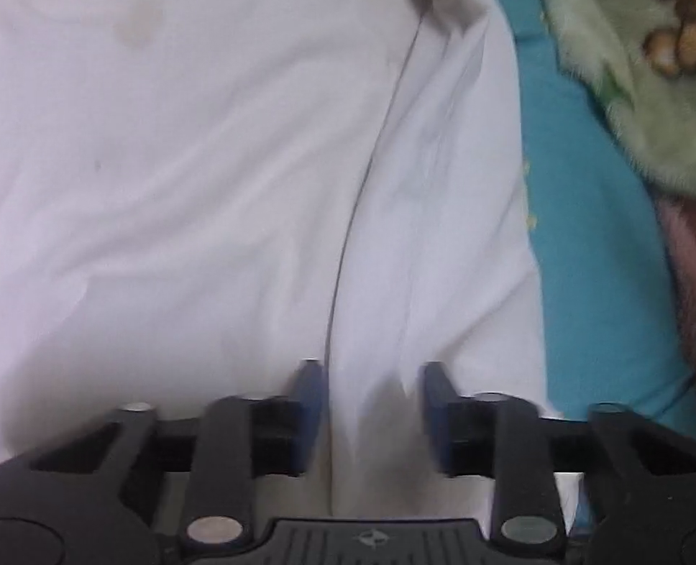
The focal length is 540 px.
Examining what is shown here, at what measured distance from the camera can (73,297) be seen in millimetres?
163

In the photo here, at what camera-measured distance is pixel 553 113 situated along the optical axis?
0.32 meters

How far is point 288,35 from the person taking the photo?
23.1 cm

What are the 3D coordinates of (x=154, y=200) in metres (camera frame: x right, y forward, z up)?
(-0.070, 0.185, 0.029)

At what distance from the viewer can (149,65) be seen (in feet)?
0.66

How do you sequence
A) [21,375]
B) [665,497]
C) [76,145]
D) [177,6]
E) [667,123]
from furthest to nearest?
1. [667,123]
2. [177,6]
3. [76,145]
4. [21,375]
5. [665,497]

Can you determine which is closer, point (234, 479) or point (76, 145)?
point (234, 479)

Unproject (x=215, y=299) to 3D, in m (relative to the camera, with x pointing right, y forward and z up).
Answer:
(-0.046, 0.183, -0.006)

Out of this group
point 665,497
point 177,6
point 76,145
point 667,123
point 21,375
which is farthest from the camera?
point 667,123

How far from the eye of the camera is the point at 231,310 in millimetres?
184

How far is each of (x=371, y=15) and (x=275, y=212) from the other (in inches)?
5.10

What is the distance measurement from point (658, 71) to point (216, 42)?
13.54 inches

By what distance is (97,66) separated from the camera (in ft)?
0.62

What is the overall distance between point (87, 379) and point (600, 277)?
0.875 feet

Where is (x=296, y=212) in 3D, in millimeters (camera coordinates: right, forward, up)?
(-20, 205, 27)

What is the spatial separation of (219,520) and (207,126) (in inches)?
6.72

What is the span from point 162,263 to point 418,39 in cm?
17.7

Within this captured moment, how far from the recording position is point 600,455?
0.08m

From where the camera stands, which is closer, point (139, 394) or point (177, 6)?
point (139, 394)

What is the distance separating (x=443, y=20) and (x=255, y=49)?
113mm

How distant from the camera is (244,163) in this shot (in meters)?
0.20

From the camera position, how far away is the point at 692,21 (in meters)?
0.33

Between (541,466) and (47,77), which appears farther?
(47,77)
